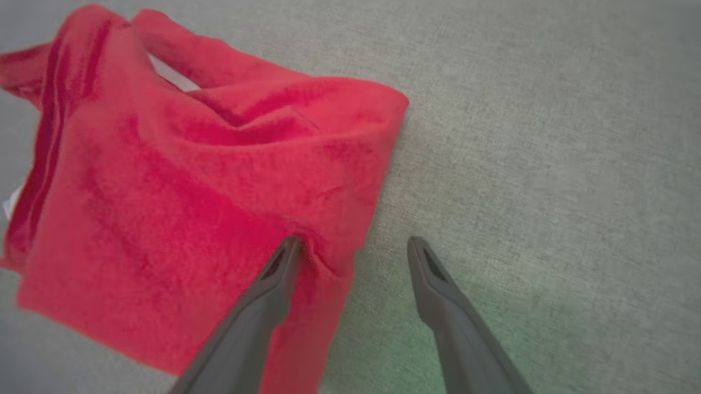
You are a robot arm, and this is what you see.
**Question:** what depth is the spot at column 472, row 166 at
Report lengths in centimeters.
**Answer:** Maybe 14.0cm.

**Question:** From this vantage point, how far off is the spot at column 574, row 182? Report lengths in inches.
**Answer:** The camera is 5.2in from the spot at column 574, row 182.

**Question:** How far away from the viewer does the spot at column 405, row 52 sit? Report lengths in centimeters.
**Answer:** About 17.4cm from the camera.

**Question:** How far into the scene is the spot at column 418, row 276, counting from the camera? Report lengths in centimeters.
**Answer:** About 9.0cm from the camera.

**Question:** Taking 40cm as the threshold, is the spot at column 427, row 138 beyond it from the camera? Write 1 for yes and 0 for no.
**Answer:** 0

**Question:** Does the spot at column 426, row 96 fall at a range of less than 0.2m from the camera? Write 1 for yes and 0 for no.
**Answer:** 1

